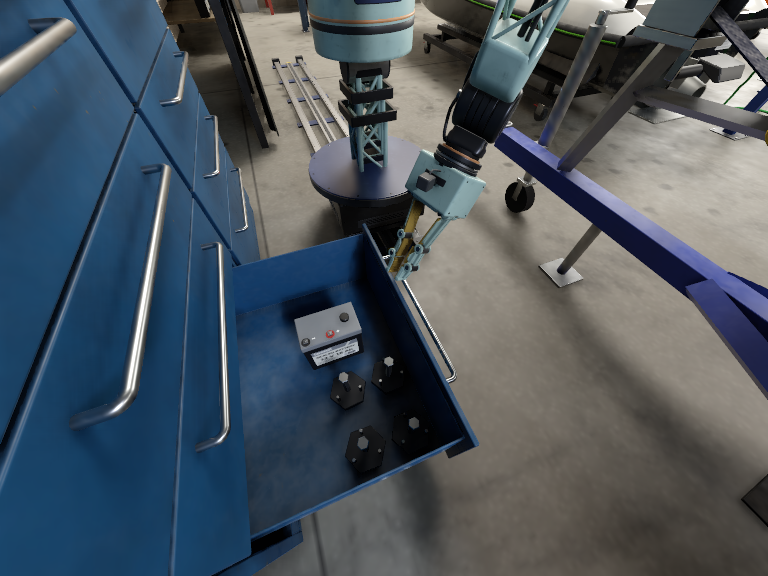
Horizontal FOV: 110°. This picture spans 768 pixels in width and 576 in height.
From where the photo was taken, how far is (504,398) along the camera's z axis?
2.638 feet

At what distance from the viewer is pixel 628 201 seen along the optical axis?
1.364 meters

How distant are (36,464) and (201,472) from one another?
0.615ft

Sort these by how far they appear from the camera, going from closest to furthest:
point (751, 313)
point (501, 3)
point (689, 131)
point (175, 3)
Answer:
point (501, 3), point (751, 313), point (689, 131), point (175, 3)

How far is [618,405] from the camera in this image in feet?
2.596

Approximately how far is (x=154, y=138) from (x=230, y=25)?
2.237 m

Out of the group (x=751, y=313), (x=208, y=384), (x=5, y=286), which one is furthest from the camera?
(x=751, y=313)

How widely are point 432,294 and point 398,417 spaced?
489 mm

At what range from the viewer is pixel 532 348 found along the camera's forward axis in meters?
0.898

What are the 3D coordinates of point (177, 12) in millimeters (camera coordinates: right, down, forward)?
(-2168, -2892, 2839)

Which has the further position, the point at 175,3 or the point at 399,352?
the point at 175,3

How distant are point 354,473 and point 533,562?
440 millimetres

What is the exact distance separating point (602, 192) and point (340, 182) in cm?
87.7

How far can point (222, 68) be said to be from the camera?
2.621 metres

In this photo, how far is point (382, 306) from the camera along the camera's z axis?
0.836 metres

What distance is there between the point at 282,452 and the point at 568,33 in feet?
7.035

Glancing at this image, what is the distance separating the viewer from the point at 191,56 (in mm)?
2858

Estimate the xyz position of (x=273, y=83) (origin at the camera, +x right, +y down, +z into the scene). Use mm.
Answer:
(-970, -1795, 2374)

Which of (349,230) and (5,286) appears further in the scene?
(349,230)

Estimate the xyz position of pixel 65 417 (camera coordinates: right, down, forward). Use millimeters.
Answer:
(-227, 92, 192)

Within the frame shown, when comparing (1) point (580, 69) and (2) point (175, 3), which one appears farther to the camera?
(2) point (175, 3)

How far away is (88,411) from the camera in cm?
19.9

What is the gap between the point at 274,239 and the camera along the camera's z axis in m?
1.209
